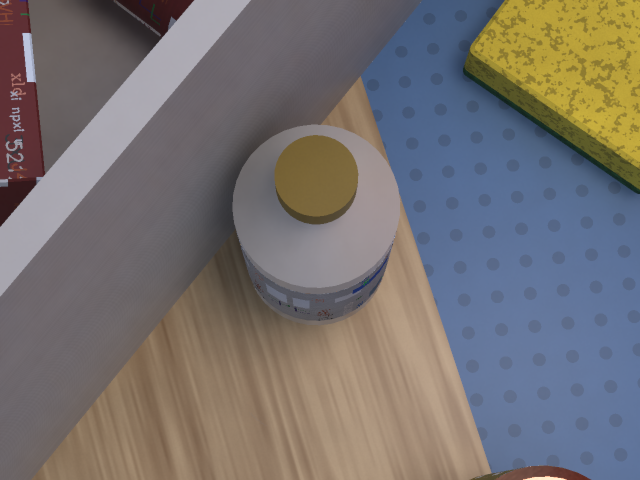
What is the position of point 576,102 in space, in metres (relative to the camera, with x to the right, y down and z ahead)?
(0.117, -0.063, 0.576)

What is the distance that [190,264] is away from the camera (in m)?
0.562

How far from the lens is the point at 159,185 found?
43.4 centimetres

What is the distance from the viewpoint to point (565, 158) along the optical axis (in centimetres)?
60.4

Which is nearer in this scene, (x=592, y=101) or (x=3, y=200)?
(x=3, y=200)

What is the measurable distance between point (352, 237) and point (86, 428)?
180 mm

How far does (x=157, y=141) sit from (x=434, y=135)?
23.4 centimetres

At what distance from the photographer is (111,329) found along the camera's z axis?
0.513 m

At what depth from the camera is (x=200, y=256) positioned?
1.865 feet

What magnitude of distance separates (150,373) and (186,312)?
0.107ft

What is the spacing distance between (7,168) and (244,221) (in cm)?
9.4

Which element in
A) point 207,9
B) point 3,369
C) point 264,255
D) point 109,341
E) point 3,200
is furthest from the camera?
point 109,341

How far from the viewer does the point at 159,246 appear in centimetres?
49.1

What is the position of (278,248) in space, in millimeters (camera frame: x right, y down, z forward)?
(-16, 3, 477)

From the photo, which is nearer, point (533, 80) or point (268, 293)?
point (268, 293)

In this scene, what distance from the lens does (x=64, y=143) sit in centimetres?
60.2

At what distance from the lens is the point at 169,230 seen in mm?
488
